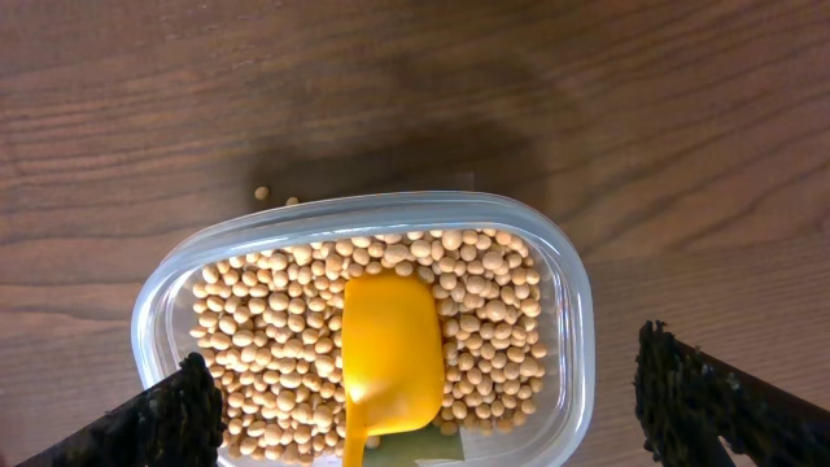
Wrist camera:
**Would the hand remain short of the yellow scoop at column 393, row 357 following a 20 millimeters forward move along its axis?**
Yes

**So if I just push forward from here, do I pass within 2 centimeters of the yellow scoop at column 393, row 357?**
No

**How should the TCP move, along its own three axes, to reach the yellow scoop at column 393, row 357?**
6 millimeters left, then 33 millimeters down, then 47 millimeters forward

